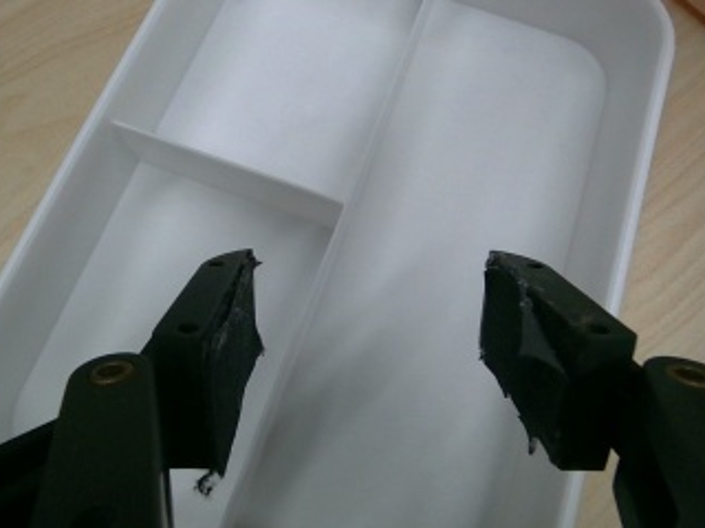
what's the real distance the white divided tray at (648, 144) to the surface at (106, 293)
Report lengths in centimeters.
Just about 17.8 cm.

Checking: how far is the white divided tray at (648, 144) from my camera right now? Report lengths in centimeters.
The camera is 14.9 cm from the white divided tray at (648, 144).

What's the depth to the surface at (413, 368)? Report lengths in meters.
Close to 0.155 m.

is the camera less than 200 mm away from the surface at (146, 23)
Yes

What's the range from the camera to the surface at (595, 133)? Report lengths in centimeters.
Approximately 18.2 cm.

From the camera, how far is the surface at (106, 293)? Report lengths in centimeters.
The surface at (106, 293) sits about 15.4 cm away.

